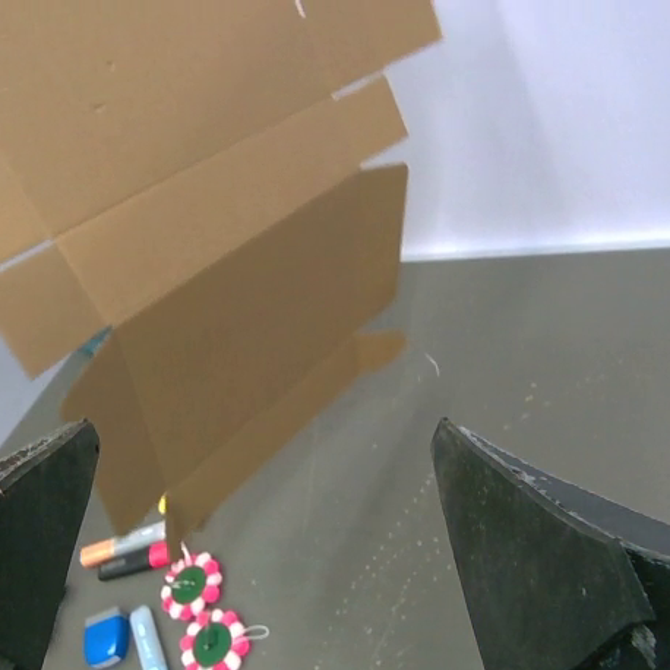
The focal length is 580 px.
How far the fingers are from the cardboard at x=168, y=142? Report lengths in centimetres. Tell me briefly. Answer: The cardboard at x=168, y=142 is 24.2 cm away.
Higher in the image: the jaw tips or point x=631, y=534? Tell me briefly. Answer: In the image, the jaw tips appear higher than point x=631, y=534.
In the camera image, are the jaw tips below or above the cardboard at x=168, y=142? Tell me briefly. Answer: The jaw tips appear below the cardboard at x=168, y=142 in the camera image.
